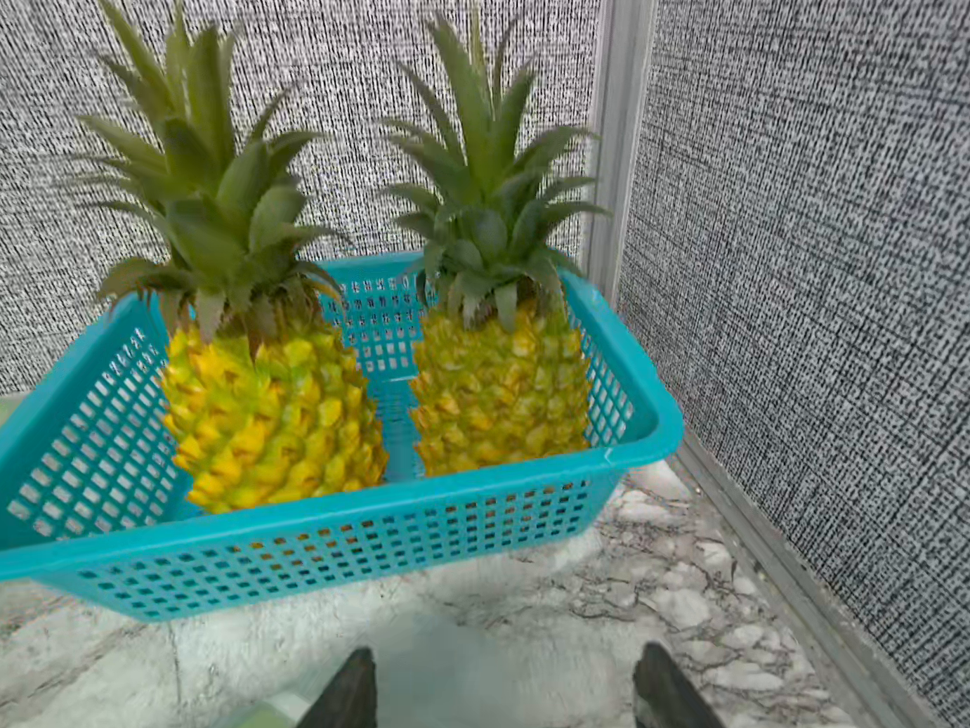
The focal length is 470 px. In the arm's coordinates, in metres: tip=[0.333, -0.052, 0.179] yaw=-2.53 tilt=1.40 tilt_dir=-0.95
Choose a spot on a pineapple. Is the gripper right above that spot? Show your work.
Pineapple: at (274, 427)
Spot straight below the gripper: below the picture
Gap right in the picture ≈ -0.119 m
Gap up in the picture ≈ 0.135 m
Picture right, in the arm's axes = (cos(yaw), sin(yaw)) = (cos(-2.53), sin(-2.53)) = (-0.819, -0.574)
Picture up, in the arm's axes = (-sin(yaw), cos(yaw)) = (0.574, -0.819)
Move = gap right × picture right + gap up × picture up = -0.119 × (-0.819, -0.574) + 0.135 × (0.574, -0.819) = (0.175, -0.042) m
Target = tip + move = (0.333, -0.052) + (0.175, -0.042) = (0.508, -0.094) m
Distance to move = √(0.175² + (-0.042)²) = 0.180 m
Lined up (within 0.02 m)? 0.180 ≥ 0.02, so no
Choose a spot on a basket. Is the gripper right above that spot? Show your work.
Basket: at (324, 559)
Spot straight below the gripper: below the picture
Gap right in the picture ≈ -0.105 m
Gap up in the picture ≈ 0.114 m
Picture right, in the arm's axes = (cos(yaw), sin(yaw)) = (cos(-2.53), sin(-2.53)) = (-0.819, -0.574)
Picture up, in the arm's axes = (-sin(yaw), cos(yaw)) = (0.574, -0.819)
Move = gap right × picture right + gap up × picture up = -0.105 × (-0.819, -0.574) + 0.114 × (0.574, -0.819) = (0.151, -0.033) m
Target = tip + move = (0.333, -0.052) + (0.151, -0.033) = (0.484, -0.085) m
Distance to move = √(0.151² + (-0.033)²) = 0.155 m
Lined up (within 0.02 m)? 0.155 ≥ 0.02, so no
